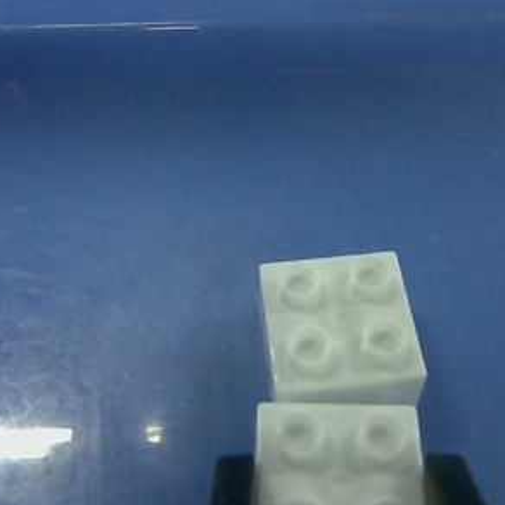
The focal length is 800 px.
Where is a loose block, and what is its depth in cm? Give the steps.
Position in the image: (339, 326)
Opposite edges: (267, 340), (413, 326)
Span in the image = sqrt((413 - 267)**2 + (340 - 326)**2) = 147 px
Real span ~ 3.1 cm
Distance = focal length * real span / span in the image = 800 * 3.1 / 147 = 16.9 cm
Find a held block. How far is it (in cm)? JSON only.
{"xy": [339, 492], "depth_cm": 15.0}
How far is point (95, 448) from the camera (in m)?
0.178
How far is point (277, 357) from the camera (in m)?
0.168
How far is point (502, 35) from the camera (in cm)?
26.3
